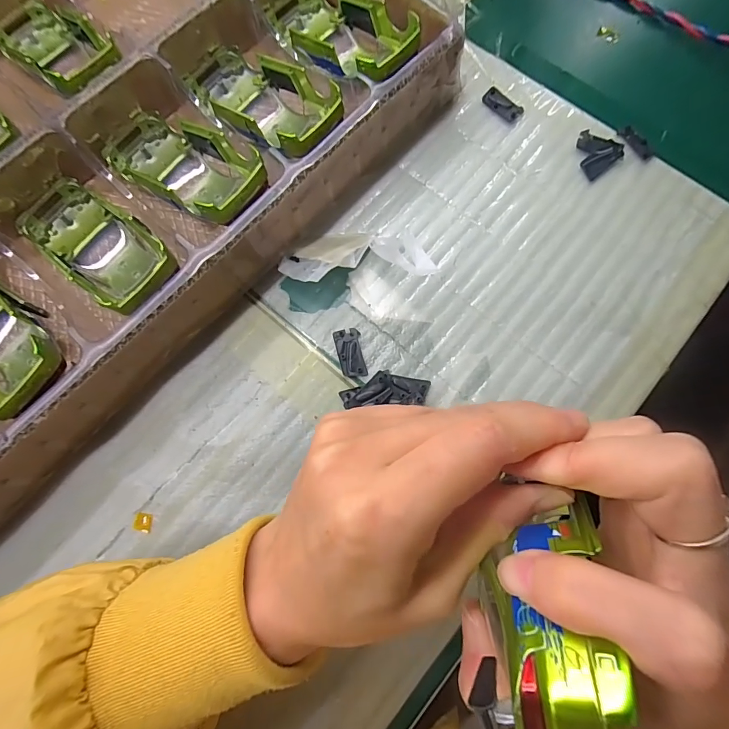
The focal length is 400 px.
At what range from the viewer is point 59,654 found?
5.57 inches

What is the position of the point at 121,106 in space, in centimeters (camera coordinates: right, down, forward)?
(-17.5, -18.6, 28.7)

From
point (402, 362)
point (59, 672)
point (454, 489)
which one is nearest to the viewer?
point (454, 489)

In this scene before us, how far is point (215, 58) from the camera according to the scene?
0.308 metres

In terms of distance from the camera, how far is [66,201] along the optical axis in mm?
290

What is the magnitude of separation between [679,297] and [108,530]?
413mm

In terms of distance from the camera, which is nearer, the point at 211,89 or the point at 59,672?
the point at 59,672

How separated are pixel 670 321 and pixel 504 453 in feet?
0.818

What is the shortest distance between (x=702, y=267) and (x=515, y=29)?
0.277 metres

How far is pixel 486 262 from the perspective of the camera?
28.4 centimetres

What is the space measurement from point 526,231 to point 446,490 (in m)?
0.248

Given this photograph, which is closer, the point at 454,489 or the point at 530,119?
the point at 454,489

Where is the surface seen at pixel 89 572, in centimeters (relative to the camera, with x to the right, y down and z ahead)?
(-12.2, 9.2, 17.6)

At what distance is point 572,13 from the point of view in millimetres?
354

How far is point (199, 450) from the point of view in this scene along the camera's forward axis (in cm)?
26.1

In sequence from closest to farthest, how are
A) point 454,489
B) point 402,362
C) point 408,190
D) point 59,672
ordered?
point 454,489 < point 59,672 < point 402,362 < point 408,190

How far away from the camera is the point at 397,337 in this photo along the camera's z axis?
0.902 feet

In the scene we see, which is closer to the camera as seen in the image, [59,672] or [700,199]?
[59,672]

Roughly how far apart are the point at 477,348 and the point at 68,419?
261 millimetres

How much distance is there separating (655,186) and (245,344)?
324mm

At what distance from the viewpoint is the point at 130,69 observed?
0.897ft

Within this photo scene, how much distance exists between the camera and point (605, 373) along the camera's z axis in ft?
0.871

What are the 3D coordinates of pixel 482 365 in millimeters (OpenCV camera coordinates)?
(80, 1, 268)
